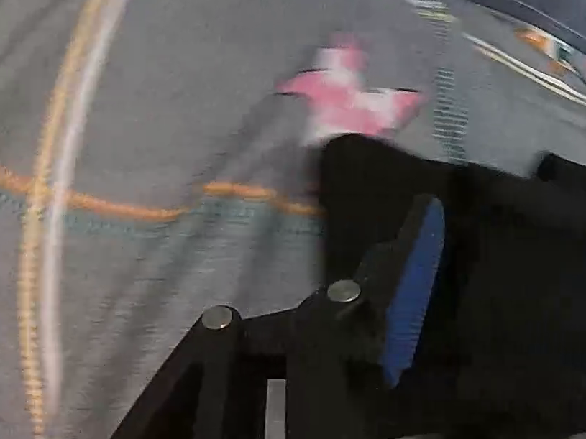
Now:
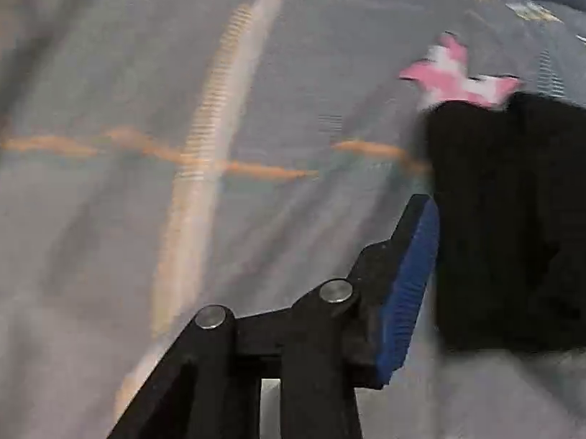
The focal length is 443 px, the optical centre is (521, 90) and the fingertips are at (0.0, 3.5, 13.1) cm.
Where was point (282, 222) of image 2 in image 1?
[150, 284]
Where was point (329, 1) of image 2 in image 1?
out of view
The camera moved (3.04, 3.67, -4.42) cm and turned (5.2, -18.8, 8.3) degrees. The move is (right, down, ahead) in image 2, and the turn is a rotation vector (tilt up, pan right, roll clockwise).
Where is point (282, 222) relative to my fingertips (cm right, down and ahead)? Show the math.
Same point in image 1: (150, 284)
Lens distortion: too large to triangulate
Depth ≈ 17.6 cm
Right of the camera ≈ -11.0 cm
Down from the camera ≈ 6.0 cm
From the fingertips = (right, down, depth) − fingertips = (-11.0, 6.0, 17.6) − (0.0, 3.5, 13.1) = (-11.0, 2.5, 4.5) cm
Between the fingers? no
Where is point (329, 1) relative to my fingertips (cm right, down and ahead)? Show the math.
Same point in image 1: out of view, so can't triangulate
Depth ≈ 29.6 cm
Right of the camera ≈ -13.9 cm
Down from the camera ≈ -6.5 cm
From the fingertips = (right, down, depth) − fingertips = (-13.9, -6.5, 29.6) − (0.0, 3.5, 13.1) = (-13.9, -10.0, 16.5) cm
Between the fingers? no
